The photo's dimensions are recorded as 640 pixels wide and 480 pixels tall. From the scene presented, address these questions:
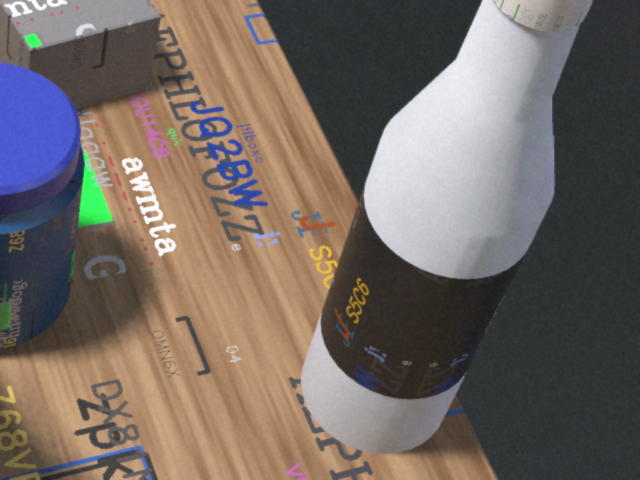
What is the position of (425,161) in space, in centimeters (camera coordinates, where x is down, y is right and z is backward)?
(-2.5, 3.3, -47.2)

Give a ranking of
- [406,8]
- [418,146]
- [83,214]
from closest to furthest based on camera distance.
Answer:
[418,146] → [83,214] → [406,8]

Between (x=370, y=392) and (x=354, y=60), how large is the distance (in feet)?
3.552

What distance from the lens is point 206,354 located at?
596mm

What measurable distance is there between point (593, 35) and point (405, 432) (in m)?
1.209

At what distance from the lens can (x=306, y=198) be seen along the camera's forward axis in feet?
2.155

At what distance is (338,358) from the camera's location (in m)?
0.553

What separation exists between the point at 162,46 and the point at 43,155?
19.2cm

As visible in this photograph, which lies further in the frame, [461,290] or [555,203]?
[555,203]

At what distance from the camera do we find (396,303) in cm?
51.2

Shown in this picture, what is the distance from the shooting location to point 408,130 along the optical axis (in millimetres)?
479

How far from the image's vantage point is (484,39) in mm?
442

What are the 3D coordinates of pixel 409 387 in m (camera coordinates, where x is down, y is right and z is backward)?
(0.054, 0.033, -0.547)

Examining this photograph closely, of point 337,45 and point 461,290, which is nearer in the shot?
point 461,290

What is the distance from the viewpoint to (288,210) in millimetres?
651

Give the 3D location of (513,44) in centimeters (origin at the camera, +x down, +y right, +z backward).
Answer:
(-5.7, 5.6, -43.5)

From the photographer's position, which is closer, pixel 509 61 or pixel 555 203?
pixel 509 61

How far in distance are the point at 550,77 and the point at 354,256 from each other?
107 mm

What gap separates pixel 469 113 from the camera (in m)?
0.458

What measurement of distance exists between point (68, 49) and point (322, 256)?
0.137 meters

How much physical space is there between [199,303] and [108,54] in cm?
11.8

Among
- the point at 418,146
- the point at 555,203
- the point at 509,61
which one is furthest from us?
the point at 555,203

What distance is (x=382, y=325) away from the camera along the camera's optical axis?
0.524 meters
